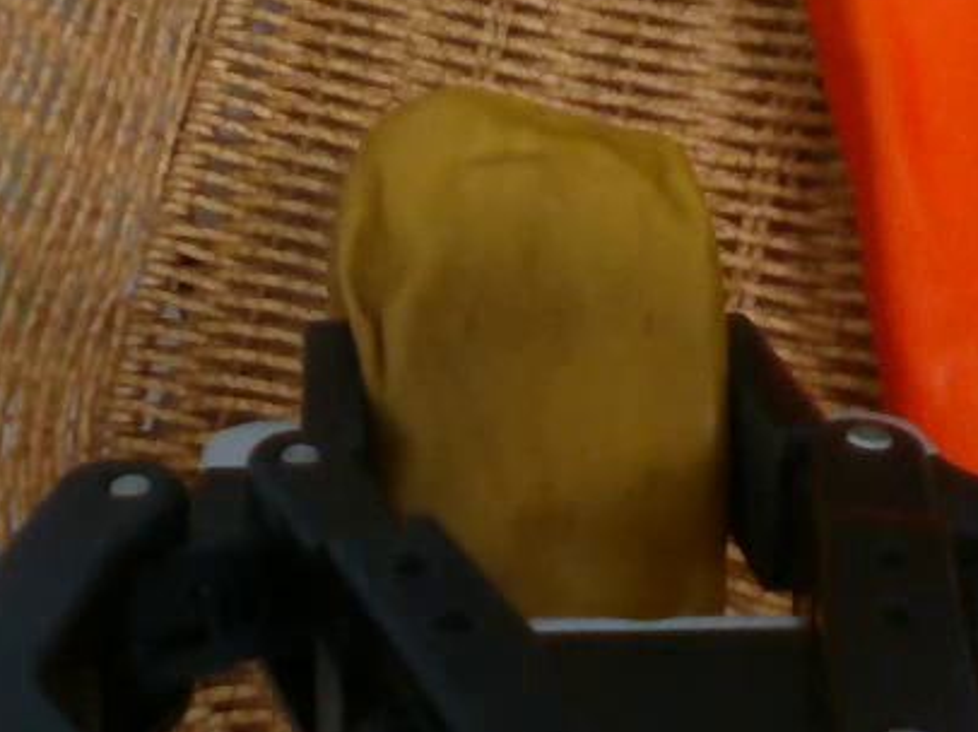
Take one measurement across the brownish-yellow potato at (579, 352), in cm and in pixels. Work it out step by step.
Physical size: about 4.3 cm
Endpoints: (360, 352), (726, 352)
Size in the image = 726 - 360 = 366 px
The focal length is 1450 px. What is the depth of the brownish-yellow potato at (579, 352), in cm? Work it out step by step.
Depth = focal length * physical size / size in the image = 1450 * 4.3 / 366 = 17.0 cm
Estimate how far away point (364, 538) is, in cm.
12.4
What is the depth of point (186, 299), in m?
0.294
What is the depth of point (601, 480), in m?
0.168
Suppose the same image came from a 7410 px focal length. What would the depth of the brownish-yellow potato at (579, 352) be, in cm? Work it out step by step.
Depth = focal length * physical size / size in the image = 7410 * 4.3 / 366 = 87.1 cm
